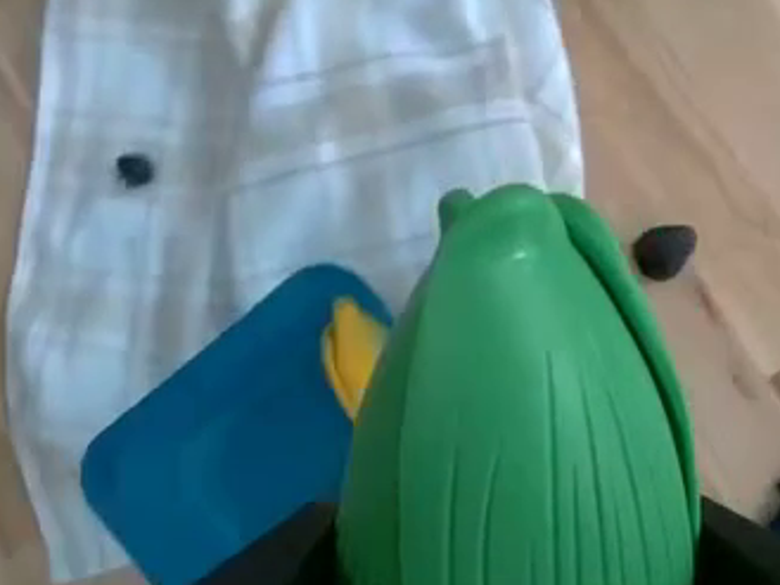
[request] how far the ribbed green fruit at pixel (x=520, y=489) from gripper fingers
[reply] 3.6 cm
